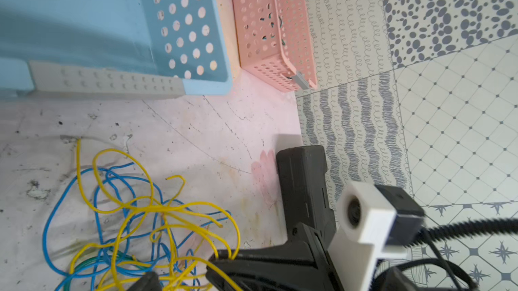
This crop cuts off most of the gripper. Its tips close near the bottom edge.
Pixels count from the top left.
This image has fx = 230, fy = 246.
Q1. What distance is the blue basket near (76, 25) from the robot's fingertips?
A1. 22.4 cm

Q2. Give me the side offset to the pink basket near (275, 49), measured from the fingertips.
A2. Right by 0.5 cm

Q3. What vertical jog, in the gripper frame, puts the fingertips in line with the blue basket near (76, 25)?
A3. Up by 9.2 cm

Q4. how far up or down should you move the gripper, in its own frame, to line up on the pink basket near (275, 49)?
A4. Up by 6.4 cm

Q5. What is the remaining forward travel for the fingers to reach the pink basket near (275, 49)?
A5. 32.9 cm

